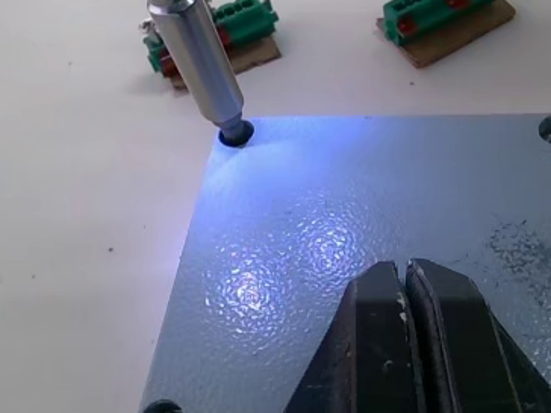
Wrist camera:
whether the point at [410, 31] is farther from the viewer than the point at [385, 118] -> yes
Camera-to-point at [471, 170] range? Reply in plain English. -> 4.5 inches or so.
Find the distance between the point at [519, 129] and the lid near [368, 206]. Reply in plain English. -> ~1.4 inches
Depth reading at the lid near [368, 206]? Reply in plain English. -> Roughly 4.5 inches.
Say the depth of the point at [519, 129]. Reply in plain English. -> 4.6 inches from the camera.
